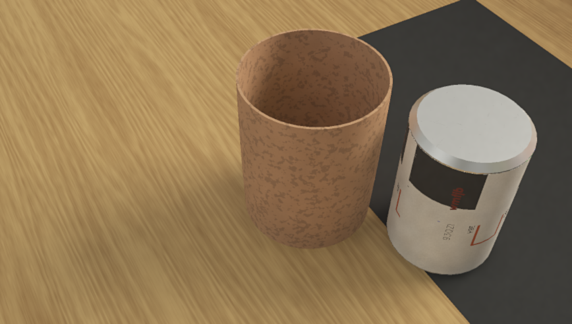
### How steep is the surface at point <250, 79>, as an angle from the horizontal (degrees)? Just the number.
90

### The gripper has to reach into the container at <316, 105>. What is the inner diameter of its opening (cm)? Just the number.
9.2

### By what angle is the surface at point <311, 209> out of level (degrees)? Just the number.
89

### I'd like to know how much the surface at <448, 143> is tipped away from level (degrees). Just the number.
0

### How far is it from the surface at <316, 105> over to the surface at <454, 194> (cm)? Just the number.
13.9

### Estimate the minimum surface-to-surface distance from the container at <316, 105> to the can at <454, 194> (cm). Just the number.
1.3

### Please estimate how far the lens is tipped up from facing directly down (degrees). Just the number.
43

